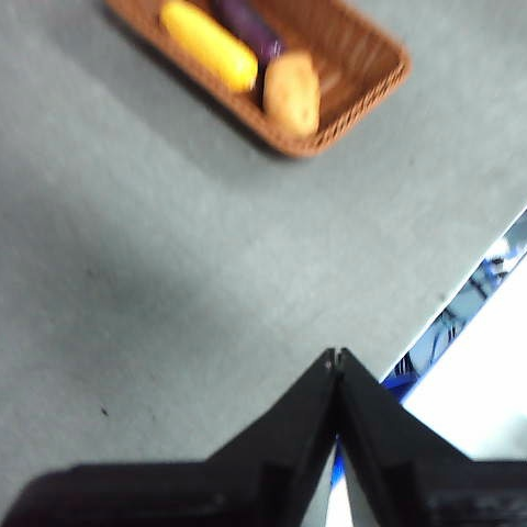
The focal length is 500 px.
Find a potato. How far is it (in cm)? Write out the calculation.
Pixel: (292, 93)
Endpoints: (264, 93), (320, 93)
Span in the image = 320 - 264 = 56 px
Actual span: about 5.8 cm
Distance from the camera = focal length * actual span / span in the image = 500 * 5.8 / 56 = 51.8 cm
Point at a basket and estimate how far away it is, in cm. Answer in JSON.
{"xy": [361, 63], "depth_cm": 55.5}
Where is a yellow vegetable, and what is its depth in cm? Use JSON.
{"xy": [200, 35], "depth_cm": 50.4}
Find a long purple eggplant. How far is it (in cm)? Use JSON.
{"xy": [258, 38], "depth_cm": 53.5}
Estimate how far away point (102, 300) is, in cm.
43.6
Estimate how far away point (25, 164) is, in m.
0.469
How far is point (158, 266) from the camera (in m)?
0.456
